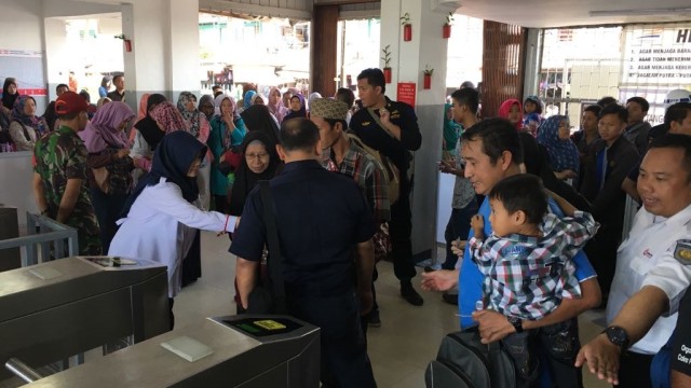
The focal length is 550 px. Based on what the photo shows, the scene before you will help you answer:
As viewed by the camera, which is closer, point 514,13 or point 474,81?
point 514,13

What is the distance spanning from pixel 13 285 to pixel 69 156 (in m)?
1.50

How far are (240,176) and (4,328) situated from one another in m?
1.79

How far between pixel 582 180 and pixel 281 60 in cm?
926

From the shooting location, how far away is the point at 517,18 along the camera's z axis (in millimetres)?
7559

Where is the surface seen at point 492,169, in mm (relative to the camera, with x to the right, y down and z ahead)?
(482, -79, 1798)

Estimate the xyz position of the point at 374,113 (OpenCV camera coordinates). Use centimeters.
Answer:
(20, -57, 389)

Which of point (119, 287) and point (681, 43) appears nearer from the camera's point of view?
point (119, 287)

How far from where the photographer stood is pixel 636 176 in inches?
121

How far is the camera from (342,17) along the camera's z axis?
10641mm

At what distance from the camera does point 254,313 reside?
188 centimetres

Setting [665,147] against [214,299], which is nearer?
[665,147]

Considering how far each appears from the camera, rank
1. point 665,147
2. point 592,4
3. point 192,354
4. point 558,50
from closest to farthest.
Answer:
point 192,354 < point 665,147 < point 592,4 < point 558,50

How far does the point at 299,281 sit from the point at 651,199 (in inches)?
47.1

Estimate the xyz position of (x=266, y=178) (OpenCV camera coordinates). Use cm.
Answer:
(-47, -9, 327)

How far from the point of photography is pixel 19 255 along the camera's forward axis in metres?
2.78

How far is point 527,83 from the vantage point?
9.52m

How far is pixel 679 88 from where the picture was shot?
7.87 meters

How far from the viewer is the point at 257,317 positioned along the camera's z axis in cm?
149

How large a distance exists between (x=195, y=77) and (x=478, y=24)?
5184mm

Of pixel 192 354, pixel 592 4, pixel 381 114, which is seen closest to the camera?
pixel 192 354

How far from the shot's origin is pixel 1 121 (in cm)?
703

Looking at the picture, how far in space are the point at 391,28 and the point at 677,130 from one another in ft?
8.17
